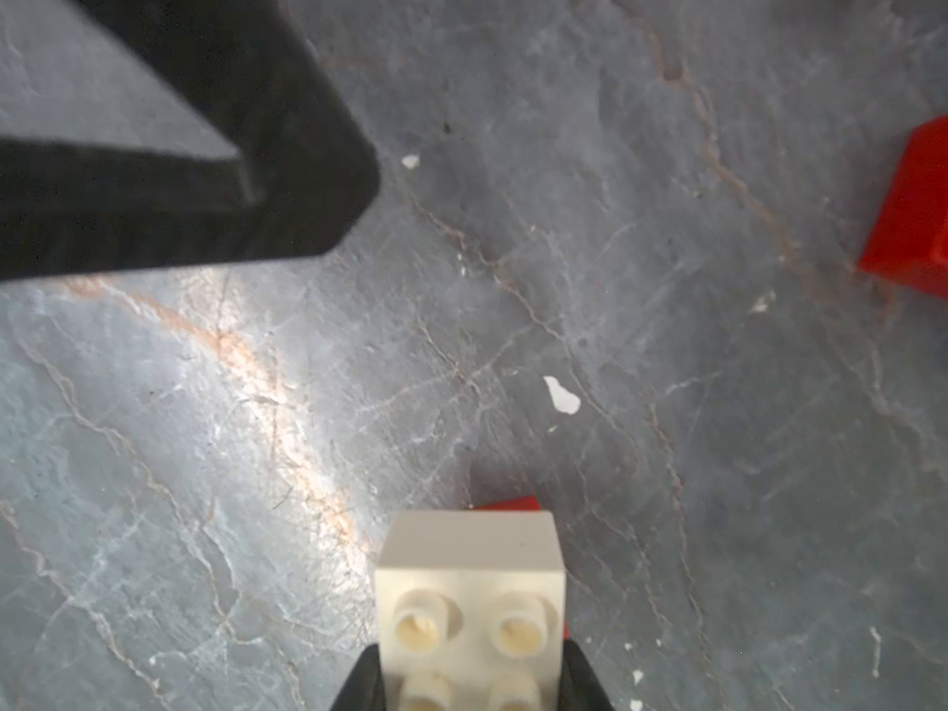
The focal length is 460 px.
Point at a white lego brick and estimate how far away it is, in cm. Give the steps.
Location: (469, 571)
Edge pixels: (381, 664), (561, 664)
Size in the image = 561 - 381 = 180 px
Real size ≈ 3.1 cm
Distance = focal length * real size / size in the image = 460 * 3.1 / 180 = 7.9 cm
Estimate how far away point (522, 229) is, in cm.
11.2
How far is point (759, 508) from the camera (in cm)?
12.5
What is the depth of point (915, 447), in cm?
12.3
